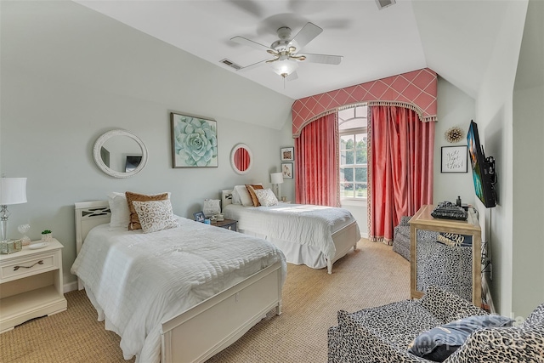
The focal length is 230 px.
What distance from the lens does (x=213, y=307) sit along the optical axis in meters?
1.57

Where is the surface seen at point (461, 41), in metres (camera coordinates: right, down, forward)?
(1.66, -1.23, 2.05)

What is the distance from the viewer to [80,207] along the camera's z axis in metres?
2.64

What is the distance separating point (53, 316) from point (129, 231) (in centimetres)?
94

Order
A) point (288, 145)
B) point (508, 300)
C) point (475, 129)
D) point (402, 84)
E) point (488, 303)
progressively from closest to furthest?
1. point (508, 300)
2. point (475, 129)
3. point (488, 303)
4. point (402, 84)
5. point (288, 145)

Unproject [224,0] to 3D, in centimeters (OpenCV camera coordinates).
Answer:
(-40, -155, 201)

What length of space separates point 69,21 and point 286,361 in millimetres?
3401

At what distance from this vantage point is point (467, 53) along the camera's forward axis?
2.22 metres

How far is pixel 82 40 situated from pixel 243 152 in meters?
2.86

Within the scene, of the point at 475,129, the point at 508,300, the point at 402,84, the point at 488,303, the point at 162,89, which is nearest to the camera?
the point at 508,300

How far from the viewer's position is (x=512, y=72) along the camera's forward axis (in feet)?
4.58

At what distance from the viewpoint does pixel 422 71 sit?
3.64 meters

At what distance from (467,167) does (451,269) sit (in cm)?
224

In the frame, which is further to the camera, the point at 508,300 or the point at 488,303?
the point at 488,303

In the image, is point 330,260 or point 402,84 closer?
point 330,260

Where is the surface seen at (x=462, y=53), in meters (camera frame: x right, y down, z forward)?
(1.86, -1.24, 2.28)

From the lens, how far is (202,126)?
3.93 m

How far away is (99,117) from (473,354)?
365 centimetres

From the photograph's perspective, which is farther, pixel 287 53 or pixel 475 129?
pixel 287 53

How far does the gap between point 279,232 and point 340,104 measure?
2.73 m

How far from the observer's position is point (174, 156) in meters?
3.57

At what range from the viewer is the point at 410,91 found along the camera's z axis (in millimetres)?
3779

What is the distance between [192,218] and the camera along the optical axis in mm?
3850
